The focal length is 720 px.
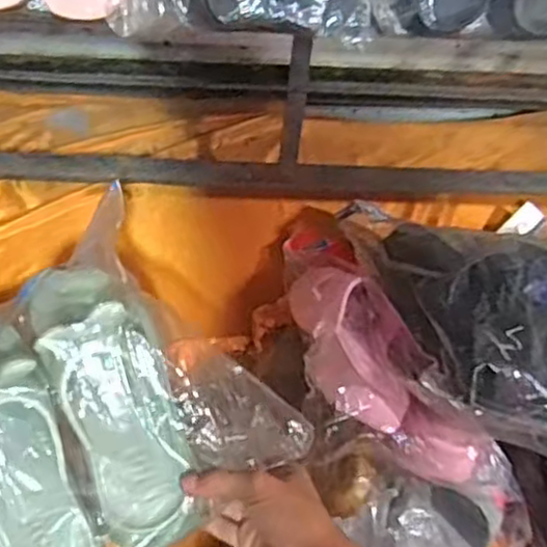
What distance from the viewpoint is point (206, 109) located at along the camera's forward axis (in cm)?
97.9

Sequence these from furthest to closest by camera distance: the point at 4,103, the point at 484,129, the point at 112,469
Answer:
the point at 484,129
the point at 4,103
the point at 112,469

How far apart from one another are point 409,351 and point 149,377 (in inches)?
11.48

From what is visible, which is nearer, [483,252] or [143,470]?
[143,470]

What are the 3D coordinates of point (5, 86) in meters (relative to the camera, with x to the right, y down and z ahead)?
(-0.371, -0.259, 0.937)

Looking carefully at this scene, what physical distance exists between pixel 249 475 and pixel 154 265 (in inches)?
15.12

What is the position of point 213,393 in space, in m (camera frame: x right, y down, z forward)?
(-0.050, 0.095, 0.585)

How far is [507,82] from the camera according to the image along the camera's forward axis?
110.7cm

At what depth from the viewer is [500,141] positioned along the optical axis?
3.450ft

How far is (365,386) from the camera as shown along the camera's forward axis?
2.212 ft

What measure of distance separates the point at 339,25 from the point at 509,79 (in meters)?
0.587

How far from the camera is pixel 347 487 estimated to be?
68.4 centimetres

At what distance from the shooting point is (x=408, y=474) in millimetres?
704

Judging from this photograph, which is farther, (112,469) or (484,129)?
(484,129)

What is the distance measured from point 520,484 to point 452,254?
23.8 centimetres

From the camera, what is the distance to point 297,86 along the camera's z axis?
0.795 m

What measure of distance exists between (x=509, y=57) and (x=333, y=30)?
0.642m

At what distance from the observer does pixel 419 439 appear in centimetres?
68.5

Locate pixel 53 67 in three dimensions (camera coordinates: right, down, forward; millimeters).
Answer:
(-304, -285, 944)

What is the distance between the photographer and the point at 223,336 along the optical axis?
85.0 cm

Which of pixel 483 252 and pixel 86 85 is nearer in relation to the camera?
pixel 483 252

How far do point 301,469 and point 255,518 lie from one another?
6.9 cm

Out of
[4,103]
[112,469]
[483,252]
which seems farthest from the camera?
[4,103]
